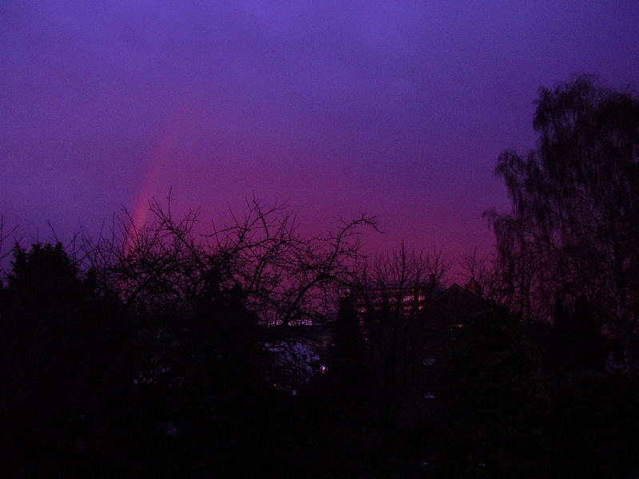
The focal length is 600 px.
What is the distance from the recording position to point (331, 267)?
6.05m

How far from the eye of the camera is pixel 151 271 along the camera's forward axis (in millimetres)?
5113

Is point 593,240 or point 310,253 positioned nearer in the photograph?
point 310,253

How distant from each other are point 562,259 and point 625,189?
126 inches

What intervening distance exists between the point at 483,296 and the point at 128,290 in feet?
62.8

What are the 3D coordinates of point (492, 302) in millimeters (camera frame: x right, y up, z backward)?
(4063, -1492, -14148)

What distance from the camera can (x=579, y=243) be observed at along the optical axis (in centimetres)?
2134

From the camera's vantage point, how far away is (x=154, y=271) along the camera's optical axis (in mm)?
5109

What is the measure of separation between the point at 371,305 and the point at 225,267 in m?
8.72

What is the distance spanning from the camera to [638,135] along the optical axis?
21.1m

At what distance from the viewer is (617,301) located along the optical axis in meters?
20.3

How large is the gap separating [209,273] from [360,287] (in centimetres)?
261

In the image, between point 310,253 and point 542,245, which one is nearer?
point 310,253

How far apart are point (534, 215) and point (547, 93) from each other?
473 cm

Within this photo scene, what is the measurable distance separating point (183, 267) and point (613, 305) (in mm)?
20713

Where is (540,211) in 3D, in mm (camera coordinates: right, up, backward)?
(8275, 1032, -22562)

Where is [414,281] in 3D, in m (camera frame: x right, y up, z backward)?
(2.63, -1.16, -16.61)

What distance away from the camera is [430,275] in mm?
17328

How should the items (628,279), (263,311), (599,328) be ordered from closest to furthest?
(263,311)
(628,279)
(599,328)

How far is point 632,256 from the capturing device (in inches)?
810

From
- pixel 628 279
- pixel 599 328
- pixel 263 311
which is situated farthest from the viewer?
pixel 599 328

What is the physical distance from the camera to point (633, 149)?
69.1 feet

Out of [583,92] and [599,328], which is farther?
[599,328]
